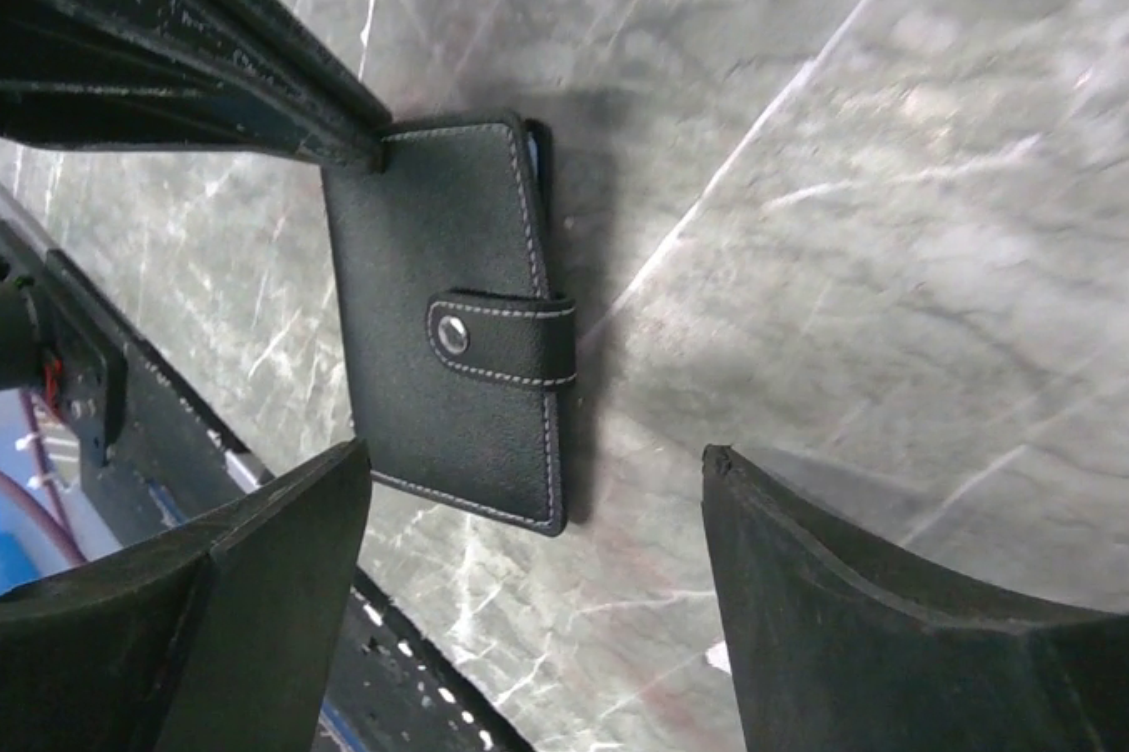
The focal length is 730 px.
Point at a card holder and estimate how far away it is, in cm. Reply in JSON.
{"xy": [459, 324], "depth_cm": 17.7}
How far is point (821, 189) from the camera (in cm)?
13.8
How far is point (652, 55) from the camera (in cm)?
15.6
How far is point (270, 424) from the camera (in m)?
0.29
